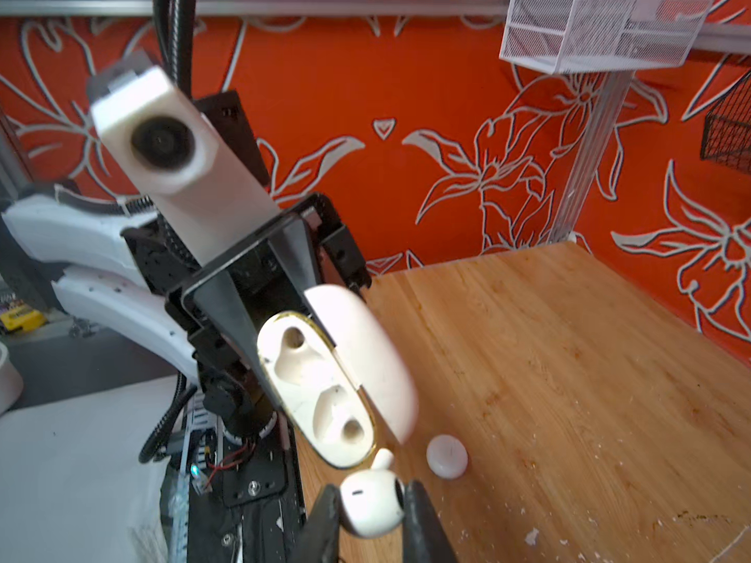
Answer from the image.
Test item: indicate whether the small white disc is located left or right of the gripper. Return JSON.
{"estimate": "right"}

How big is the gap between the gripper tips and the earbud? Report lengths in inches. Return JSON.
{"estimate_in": 0.3}

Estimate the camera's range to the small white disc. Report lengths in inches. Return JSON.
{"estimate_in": 16.7}

